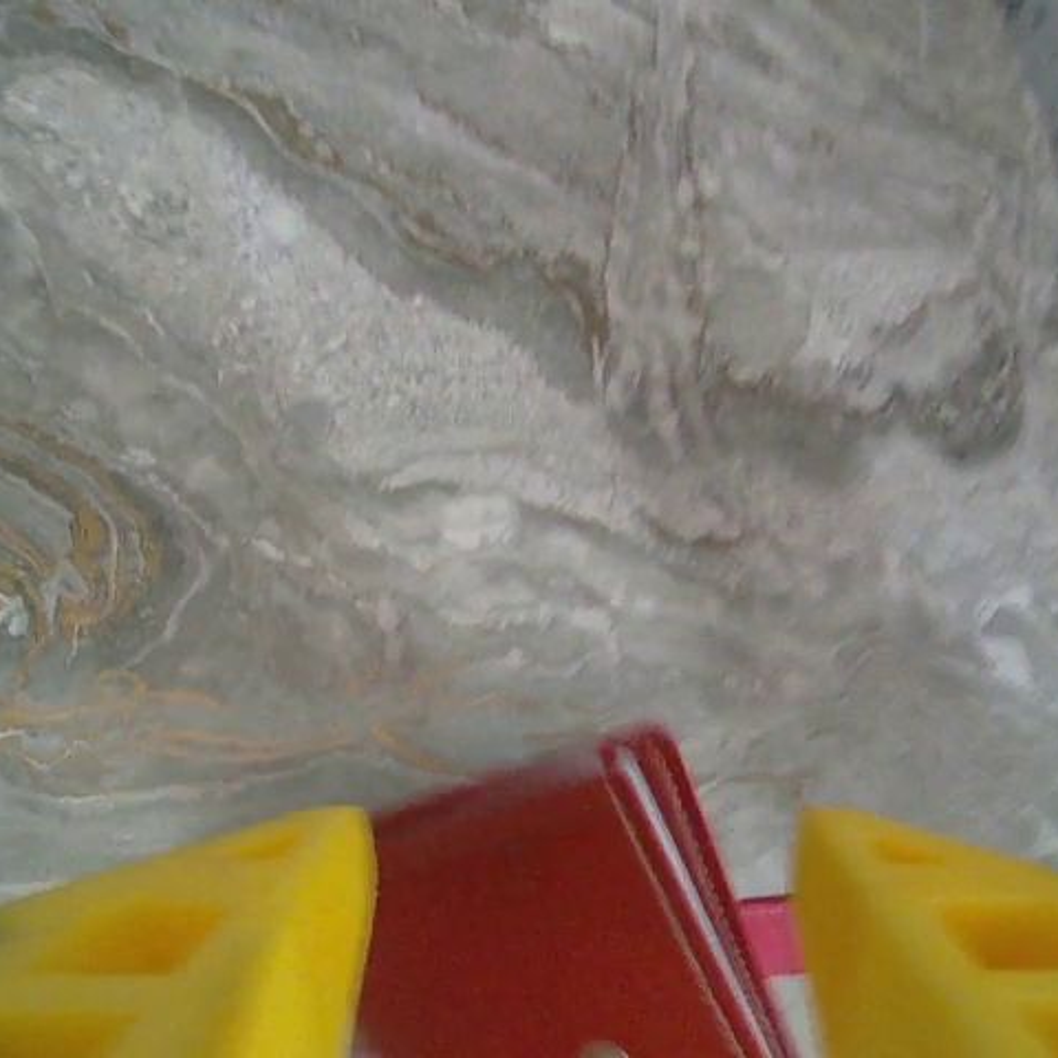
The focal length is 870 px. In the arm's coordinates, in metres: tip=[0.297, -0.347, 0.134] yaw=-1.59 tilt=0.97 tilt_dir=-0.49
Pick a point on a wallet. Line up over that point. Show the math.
Wallet: at (560, 920)
Going straight down, the gripper lands at: (283, 864)
Gap right in the image ≈ 0.031 m
Gap up in the image ≈ -0.008 m
Image right, in the arm's axes = (cos(yaw), sin(yaw)) = (cos(-1.59), sin(-1.59)) = (-0.019, -1.000)
Image up, in the arm's axes = (-sin(yaw), cos(yaw)) = (1.000, -0.019)
Move = gap right × image right + gap up × image up = 0.031 × (-0.019, -1.000) + (-0.008) × (1.000, -0.019) = (-0.009, -0.031) m
Target = tip + move = (0.297, -0.347) + (-0.009, -0.031) = (0.288, -0.378) m
Length of the move = √((-0.009)² + (-0.031)²) = 0.032 m
Lined up before moving (within 0.02 m)? 0.032 ≥ 0.02, so no
